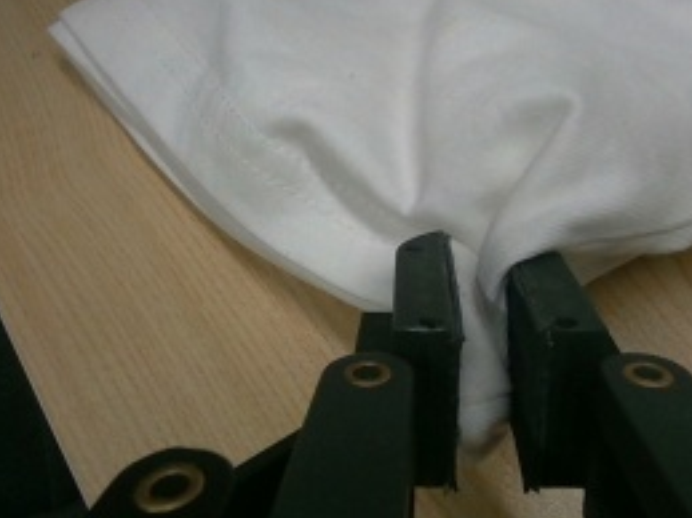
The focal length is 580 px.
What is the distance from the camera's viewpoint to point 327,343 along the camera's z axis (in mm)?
129

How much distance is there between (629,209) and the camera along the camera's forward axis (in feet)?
0.298

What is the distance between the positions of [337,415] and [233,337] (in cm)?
7.5

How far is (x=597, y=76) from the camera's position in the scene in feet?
0.355

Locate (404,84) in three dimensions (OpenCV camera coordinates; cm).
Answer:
(1.3, -3.9, 12.9)

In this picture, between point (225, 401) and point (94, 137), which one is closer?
point (225, 401)

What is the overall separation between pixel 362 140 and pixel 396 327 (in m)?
0.053

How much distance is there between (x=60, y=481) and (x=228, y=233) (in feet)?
0.523

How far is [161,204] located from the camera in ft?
0.500

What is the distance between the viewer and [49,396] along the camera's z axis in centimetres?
13.7

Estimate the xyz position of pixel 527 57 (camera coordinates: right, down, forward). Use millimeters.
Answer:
(38, -43, 117)

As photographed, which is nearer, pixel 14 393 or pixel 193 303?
pixel 193 303

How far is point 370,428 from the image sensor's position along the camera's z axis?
6.1cm

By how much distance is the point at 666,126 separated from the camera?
0.327 ft

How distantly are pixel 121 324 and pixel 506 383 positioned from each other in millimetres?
92

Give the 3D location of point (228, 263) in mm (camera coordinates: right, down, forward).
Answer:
(-27, 1, 143)

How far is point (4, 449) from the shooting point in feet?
0.762

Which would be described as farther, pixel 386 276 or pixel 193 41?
pixel 193 41

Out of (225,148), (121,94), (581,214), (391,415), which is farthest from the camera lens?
(121,94)

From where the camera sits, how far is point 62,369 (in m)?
0.138

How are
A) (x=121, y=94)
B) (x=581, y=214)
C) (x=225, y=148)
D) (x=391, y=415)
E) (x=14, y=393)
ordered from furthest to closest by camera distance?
1. (x=14, y=393)
2. (x=121, y=94)
3. (x=225, y=148)
4. (x=581, y=214)
5. (x=391, y=415)

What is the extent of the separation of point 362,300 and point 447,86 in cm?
5.0

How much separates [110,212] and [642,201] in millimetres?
124
